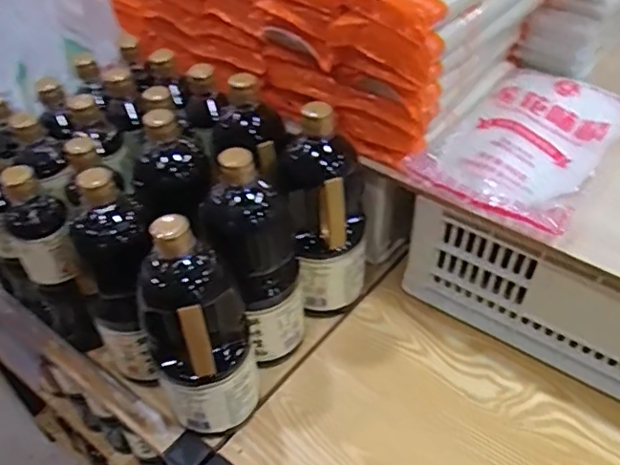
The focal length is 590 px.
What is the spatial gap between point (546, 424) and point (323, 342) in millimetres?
286

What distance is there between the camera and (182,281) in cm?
56.4

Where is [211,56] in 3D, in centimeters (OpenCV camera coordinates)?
(-13.6, -23.5, 83.2)

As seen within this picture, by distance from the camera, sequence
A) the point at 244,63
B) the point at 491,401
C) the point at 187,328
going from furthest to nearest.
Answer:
the point at 244,63 → the point at 491,401 → the point at 187,328

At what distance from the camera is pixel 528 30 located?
0.833m

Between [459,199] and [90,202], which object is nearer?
[90,202]

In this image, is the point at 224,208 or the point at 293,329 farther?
the point at 293,329

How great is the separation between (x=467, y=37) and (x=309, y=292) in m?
0.345

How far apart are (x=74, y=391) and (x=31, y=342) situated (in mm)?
192

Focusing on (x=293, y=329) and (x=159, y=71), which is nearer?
(x=293, y=329)

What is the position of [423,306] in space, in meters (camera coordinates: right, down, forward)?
(0.156, 0.105, 0.815)

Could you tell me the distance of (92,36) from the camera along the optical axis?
2.937ft

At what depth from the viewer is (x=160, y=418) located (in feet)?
2.182

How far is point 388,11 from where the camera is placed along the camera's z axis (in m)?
0.629

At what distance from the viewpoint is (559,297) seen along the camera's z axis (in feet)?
2.232

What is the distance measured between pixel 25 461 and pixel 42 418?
0.550 ft

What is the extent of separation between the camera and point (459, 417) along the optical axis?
0.680m

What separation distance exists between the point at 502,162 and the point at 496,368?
0.252m

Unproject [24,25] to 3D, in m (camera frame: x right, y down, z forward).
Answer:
(-0.414, -0.294, 0.877)

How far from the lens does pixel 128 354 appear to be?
0.692 metres

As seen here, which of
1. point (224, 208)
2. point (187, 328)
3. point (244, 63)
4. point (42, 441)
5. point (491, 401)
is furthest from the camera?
point (42, 441)

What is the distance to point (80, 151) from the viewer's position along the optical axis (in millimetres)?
661

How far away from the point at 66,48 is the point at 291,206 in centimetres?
46.2
